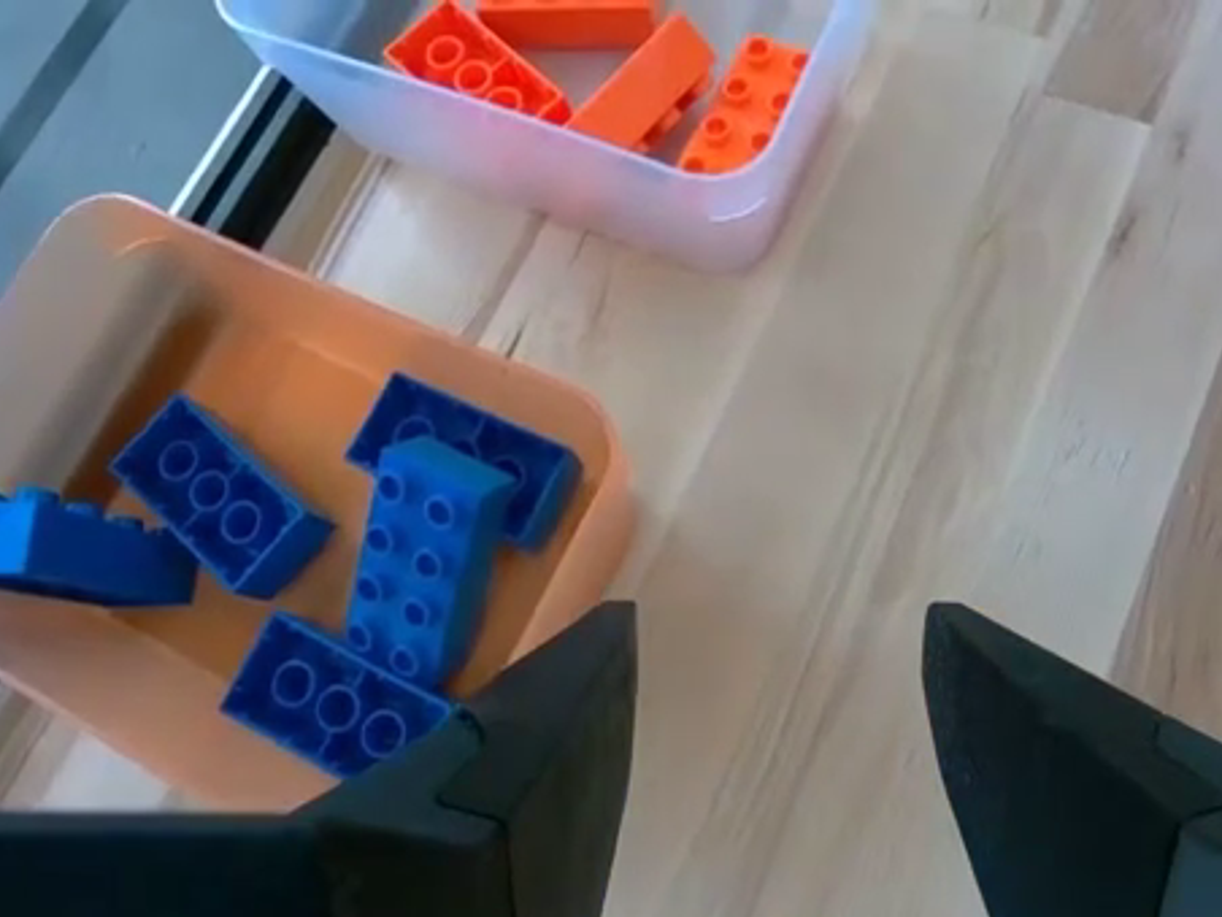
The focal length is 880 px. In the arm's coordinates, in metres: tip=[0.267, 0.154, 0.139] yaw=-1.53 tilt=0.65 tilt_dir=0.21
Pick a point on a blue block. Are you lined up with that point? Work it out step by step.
Blue block: at (196, 474)
Spot straight below the gripper: (821, 713)
Error right in the image ≈ -0.191 m
Error up in the image ≈ 0.072 m
Image right, in the arm's axes = (cos(yaw), sin(yaw)) = (cos(-1.53), sin(-1.53)) = (0.041, -0.999)
Image up, in the arm's axes = (-sin(yaw), cos(yaw)) = (0.999, 0.041)
Move = error right × image right + error up × image up = -0.191 × (0.041, -0.999) + 0.072 × (0.999, 0.041) = (0.064, 0.194) m
Goal = tip + move = (0.267, 0.154) + (0.064, 0.194) = (0.331, 0.348) m
Length of the move = √(0.064² + 0.194²) = 0.204 m
Lined up (within 0.02 m)? 0.204 ≥ 0.02, so no
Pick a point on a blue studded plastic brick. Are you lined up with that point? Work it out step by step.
Blue studded plastic brick: at (39, 545)
Spot straight below the gripper: (821, 713)
Error right in the image ≈ -0.202 m
Error up in the image ≈ 0.040 m
Image right, in the arm's axes = (cos(yaw), sin(yaw)) = (cos(-1.53), sin(-1.53)) = (0.041, -0.999)
Image up, in the arm's axes = (-sin(yaw), cos(yaw)) = (0.999, 0.041)
Move = error right × image right + error up × image up = -0.202 × (0.041, -0.999) + 0.040 × (0.999, 0.041) = (0.032, 0.203) m
Goal = tip + move = (0.267, 0.154) + (0.032, 0.203) = (0.299, 0.357) m
Length of the move = √(0.032² + 0.203²) = 0.206 m
Lined up (within 0.02 m)? 0.206 ≥ 0.02, so no
